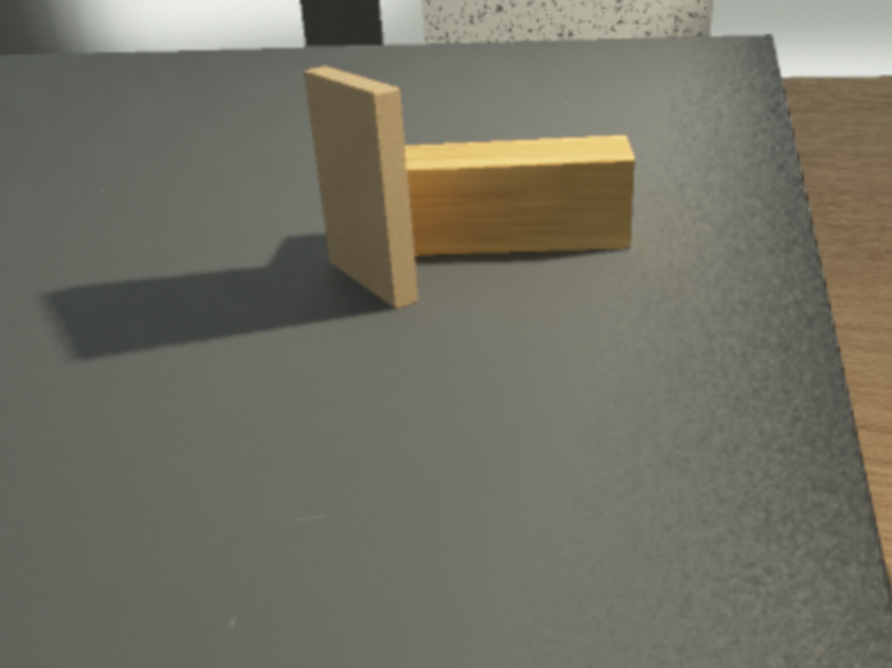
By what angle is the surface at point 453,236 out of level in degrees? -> 90°
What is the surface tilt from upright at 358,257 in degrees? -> 0°
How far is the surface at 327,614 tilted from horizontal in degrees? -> 0°
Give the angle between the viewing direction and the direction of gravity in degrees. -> 62°
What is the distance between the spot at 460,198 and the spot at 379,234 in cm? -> 7 cm
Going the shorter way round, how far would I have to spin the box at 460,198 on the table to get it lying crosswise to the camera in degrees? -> 5°
